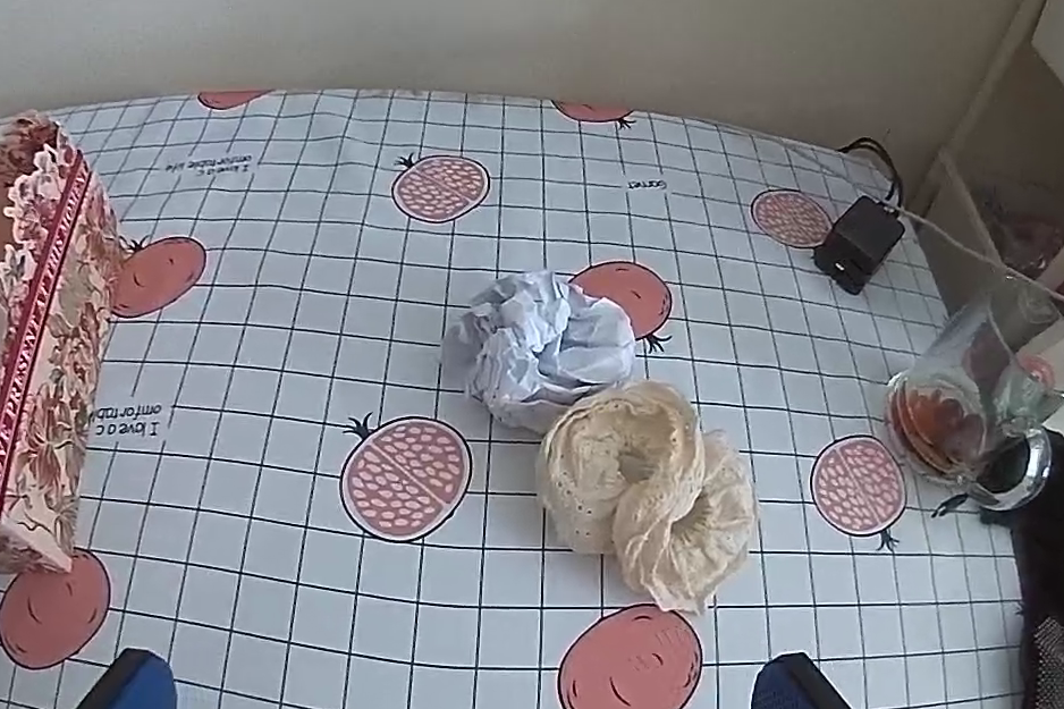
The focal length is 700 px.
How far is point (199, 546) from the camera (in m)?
0.332
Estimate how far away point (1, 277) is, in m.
0.270
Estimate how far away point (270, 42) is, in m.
0.519
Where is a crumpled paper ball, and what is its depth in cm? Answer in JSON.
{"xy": [541, 347], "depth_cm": 32.5}
